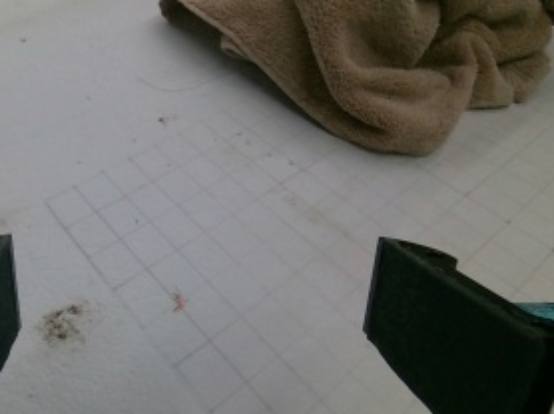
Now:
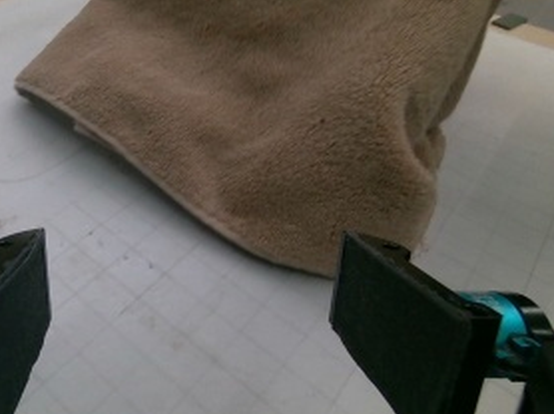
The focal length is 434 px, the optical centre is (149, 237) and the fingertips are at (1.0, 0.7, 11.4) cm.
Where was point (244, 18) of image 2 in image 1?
out of view
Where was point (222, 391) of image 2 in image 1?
[353, 256]
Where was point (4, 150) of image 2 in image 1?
[163, 67]
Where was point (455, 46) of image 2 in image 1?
out of view
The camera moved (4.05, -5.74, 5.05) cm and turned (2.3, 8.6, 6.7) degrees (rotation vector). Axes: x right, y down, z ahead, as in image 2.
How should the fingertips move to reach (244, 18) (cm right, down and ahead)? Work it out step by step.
In image 1: out of view, so can't triangulate
Depth by eye: about 26.7 cm
Right of the camera = (x - centre x) * depth / focal length = (244 - 149) * 26.7 / 434 = 5.8 cm
Down from the camera = (y - centre y) * depth / focal length = (18 - 237) * 26.7 / 434 = -13.5 cm
From the fingertips = (right, down, depth) - fingertips = (5.8, -13.5, 26.7) - (1.0, 0.7, 11.4) = (4.8, -14.2, 15.3) cm
Between the fingers? no
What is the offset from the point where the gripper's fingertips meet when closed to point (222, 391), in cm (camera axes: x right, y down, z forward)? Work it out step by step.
In image 1: (353, 256)
Lens distortion: small
With the camera's turn undone = (353, 256) rotated by (-2.3, -8.6, -6.7) degrees = (280, 253)
Disparity in y = 253 - 391 = -138 px
Pixels from centre = 253 - 237 = 16 px
Depth = (focal length * move down - pixels from centre * move ahead) / disparity = (434 * (-5.74) - 16 * 5.05) / (-138) = (-2491.16 - 80.8) / (-138) = -2571.96 / (-138) = 18.6 cm
Right of the camera = (x - centre x) * depth / focal length = (222 - 149) * 18.6 / 434 = 3.1 cm
Down from the camera = (y - centre y) * depth / focal length = (391 - 237) * 18.6 / 434 = 6.6 cm
From the fingertips = (right, down, depth) - fingertips = (3.1, 6.6, 18.6) - (1.0, 0.7, 11.4) = (2.1, 5.9, 7.2) cm
Between the fingers? no
